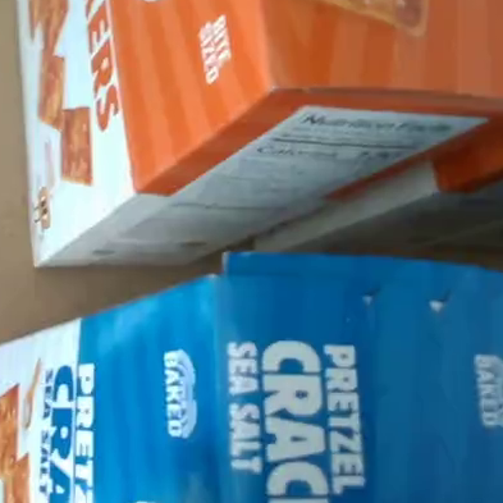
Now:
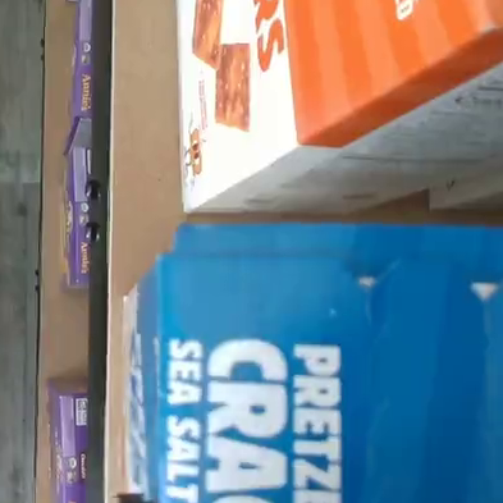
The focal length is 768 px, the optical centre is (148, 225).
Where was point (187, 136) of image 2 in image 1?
[35, 194]
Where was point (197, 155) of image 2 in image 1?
[45, 211]
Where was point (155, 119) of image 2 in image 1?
[4, 180]
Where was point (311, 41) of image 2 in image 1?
[141, 103]
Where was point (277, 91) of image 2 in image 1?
[114, 147]
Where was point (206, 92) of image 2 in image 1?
[52, 153]
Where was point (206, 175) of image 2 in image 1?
[54, 229]
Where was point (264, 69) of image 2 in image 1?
[103, 129]
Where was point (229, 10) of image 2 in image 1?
[70, 79]
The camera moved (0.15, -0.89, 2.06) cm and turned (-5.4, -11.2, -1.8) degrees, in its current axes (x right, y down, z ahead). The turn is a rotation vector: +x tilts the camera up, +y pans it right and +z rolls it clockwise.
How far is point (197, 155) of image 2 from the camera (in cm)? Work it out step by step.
In image 1: (45, 211)
Lens distortion: small
With the camera's turn undone = (45, 211) rotated by (5.4, 11.2, 1.8) degrees = (197, 138)
Shift in y = 138 − 155 = -17 px
Pixels from centre = 138 − 225 = -87 px
Depth = (focal length × move down − pixels from centre × move ahead) ÷ shift = (768 × (-0.89) − (-87) × 2.06) ÷ (-17) = (-683.52 − (-179.22)) ÷ (-17) = -504.3 ÷ (-17) = 29.7 cm
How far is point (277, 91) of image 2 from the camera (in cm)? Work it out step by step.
In image 1: (114, 147)
Lens distortion: small
With the camera's turn undone = (114, 147) rotated by (5.4, 11.2, 1.8) degrees = (269, 73)
Shift in y = 73 − 91 = -18 px
Pixels from centre = 73 − 225 = -152 px
Depth = (focal length × move down − pixels from centre × move ahead) ÷ shift = (768 × (-0.89) − (-152) × 2.06) ÷ (-18) = (-683.52 − (-313.12)) ÷ (-18) = -370.4 ÷ (-18) = 20.6 cm
